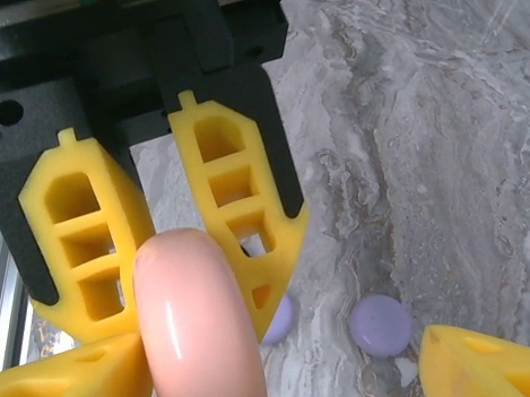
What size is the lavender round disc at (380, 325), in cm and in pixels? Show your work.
Real span ≈ 4.7 cm
Edge pixels: (380, 295), (380, 356)
Span in pixels = 356 - 295 = 61 px
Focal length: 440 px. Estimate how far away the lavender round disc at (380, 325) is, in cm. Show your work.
Depth = focal length * real span / span in pixels = 440 * 4.7 / 61 = 33.9 cm
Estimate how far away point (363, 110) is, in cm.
50.6
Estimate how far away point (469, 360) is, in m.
0.073
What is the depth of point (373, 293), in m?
0.384
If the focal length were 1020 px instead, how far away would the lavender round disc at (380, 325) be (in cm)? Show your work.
Depth = focal length * real span / span in pixels = 1020 * 4.7 / 61 = 78.6 cm
